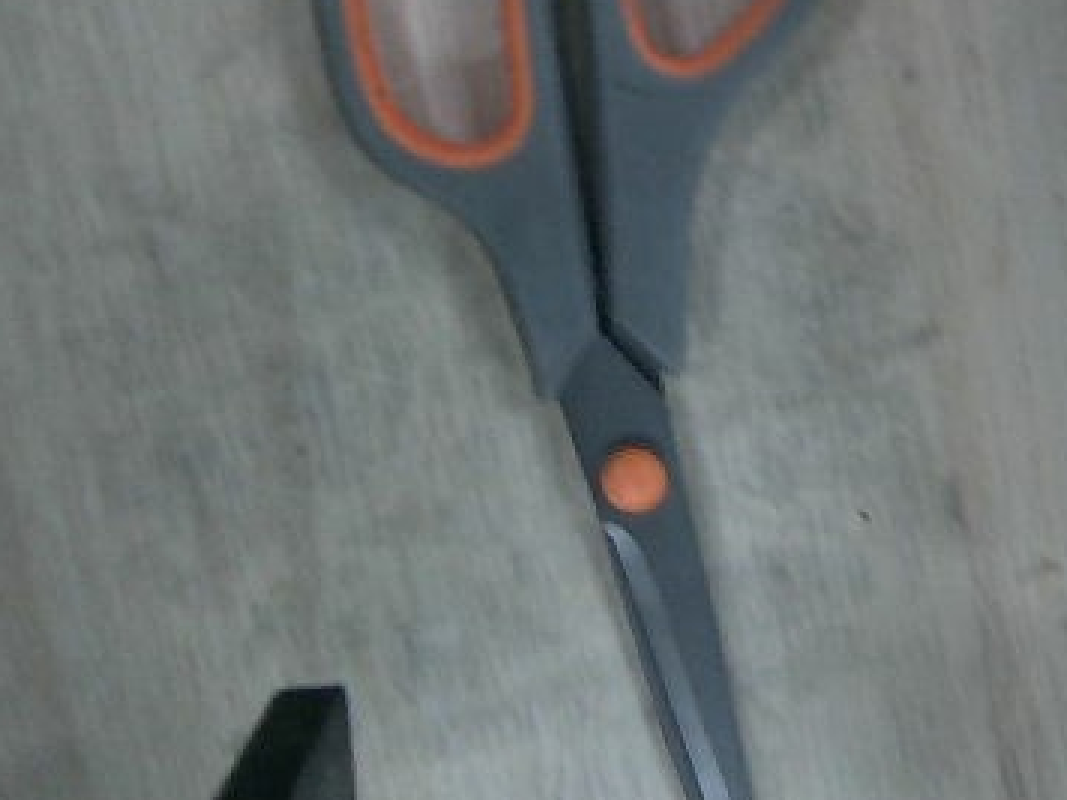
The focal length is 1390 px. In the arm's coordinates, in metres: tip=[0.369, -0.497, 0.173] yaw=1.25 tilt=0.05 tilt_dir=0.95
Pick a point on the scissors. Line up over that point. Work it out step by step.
Scissors: pixel (573, 184)
Going straight down, the gripper lands at: (720, 516)
Gap right in the picture ≈ -0.022 m
Gap up in the picture ≈ 0.056 m
Picture right, in the arm's axes = (cos(yaw), sin(yaw)) = (cos(1.25), sin(1.25)) = (0.315, 0.949)
Picture up, in the arm's axes = (-sin(yaw), cos(yaw)) = (-0.949, 0.315)
Move = gap right × picture right + gap up × picture up = -0.022 × (0.315, 0.949) + 0.056 × (-0.949, 0.315) = (-0.060, -0.003) m
Target = tip + move = (0.369, -0.497) + (-0.060, -0.003) = (0.309, -0.500) m
Length of the move = √((-0.060)² + (-0.003)²) = 0.060 m
Lined up before moving (within 0.02 m)? 0.060 ≥ 0.02, so no
